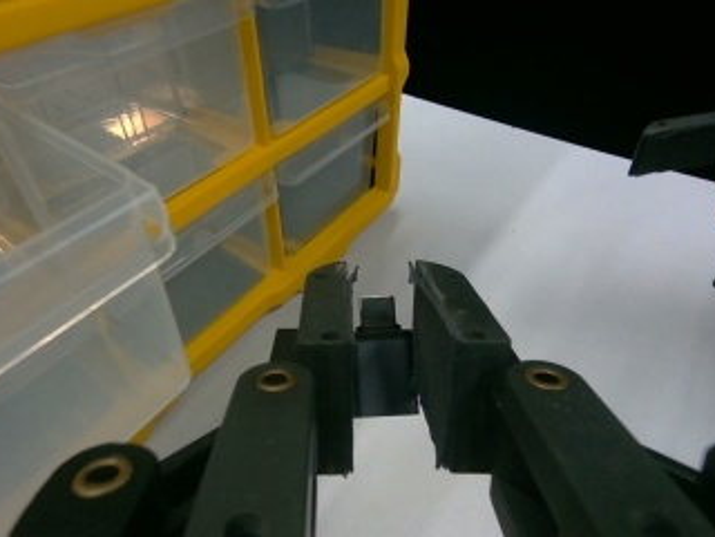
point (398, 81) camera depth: 34.4cm.
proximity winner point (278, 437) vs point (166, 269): Point (278, 437).
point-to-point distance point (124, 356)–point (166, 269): 11.5cm.
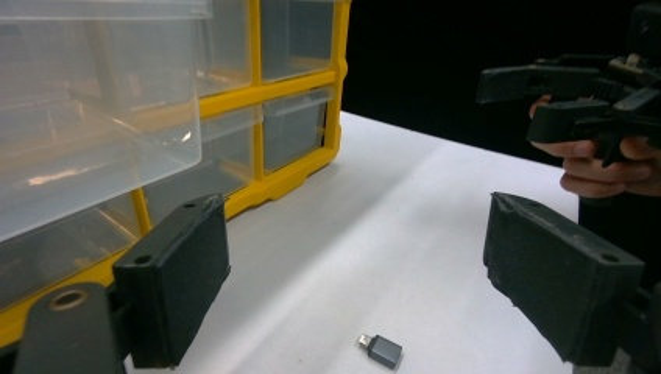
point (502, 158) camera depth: 52.3cm.
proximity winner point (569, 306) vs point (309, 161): Point (569, 306).
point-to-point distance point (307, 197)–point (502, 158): 33.2cm.
